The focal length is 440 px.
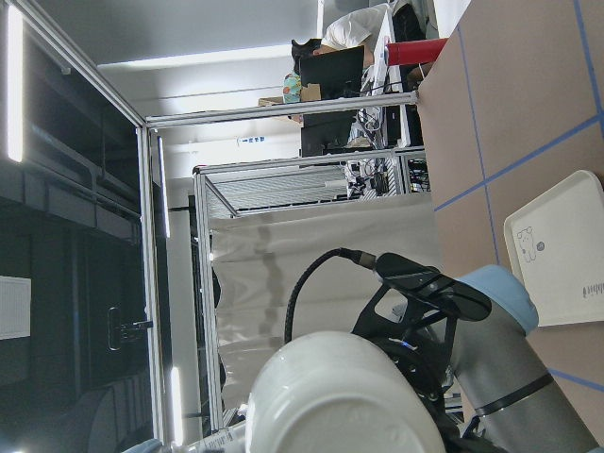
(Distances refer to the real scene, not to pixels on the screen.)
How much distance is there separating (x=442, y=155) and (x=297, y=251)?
88.2cm

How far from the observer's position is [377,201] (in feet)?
6.551

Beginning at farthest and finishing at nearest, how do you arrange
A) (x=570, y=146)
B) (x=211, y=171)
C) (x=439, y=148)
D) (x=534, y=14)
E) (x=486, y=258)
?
(x=211, y=171)
(x=439, y=148)
(x=486, y=258)
(x=534, y=14)
(x=570, y=146)

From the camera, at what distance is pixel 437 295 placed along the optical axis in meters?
0.395

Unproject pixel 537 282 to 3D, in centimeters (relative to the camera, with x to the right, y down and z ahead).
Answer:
(44.1, 10.8, 82.1)

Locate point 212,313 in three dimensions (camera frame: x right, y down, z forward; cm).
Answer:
(-40.0, 39.3, 193.5)

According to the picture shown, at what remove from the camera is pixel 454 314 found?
389 mm

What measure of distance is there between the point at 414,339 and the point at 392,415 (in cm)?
18.5

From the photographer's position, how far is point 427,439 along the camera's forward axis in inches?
8.42

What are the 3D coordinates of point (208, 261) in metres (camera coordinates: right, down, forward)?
(-0.430, 0.166, 1.972)

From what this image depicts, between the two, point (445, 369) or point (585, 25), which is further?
point (585, 25)

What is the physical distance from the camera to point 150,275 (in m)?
1.358

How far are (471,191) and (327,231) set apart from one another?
94.7 centimetres

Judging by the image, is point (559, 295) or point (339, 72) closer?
point (559, 295)

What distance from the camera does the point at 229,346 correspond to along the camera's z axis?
1929 mm

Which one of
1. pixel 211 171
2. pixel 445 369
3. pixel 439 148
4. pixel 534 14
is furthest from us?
pixel 211 171

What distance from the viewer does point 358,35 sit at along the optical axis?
2.610 meters

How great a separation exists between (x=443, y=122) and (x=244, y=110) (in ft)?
2.071

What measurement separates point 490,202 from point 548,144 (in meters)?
0.263

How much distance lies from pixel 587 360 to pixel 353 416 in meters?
0.658

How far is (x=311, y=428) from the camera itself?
8.56 inches

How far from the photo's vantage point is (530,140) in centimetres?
79.8

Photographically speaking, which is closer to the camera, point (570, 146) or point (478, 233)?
point (570, 146)
